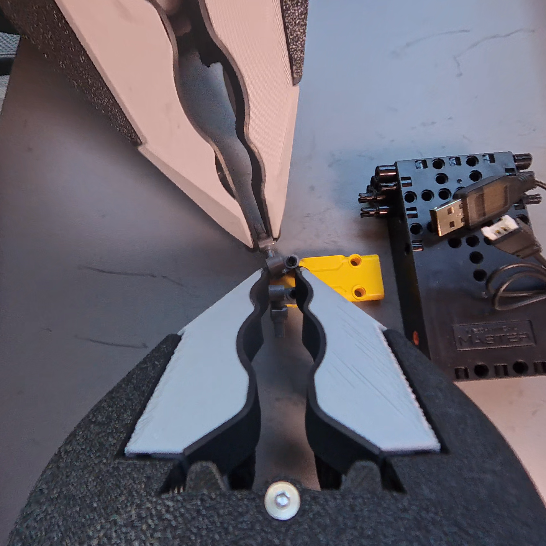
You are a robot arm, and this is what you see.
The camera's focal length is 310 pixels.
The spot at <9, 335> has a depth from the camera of 161 mm.
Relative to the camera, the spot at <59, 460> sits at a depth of 60 mm.
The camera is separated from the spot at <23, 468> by 142 mm.
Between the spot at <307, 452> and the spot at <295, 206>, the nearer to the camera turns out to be the spot at <307, 452>.
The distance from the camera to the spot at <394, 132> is 185 mm.
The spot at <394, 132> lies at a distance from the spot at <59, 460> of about 205 mm.
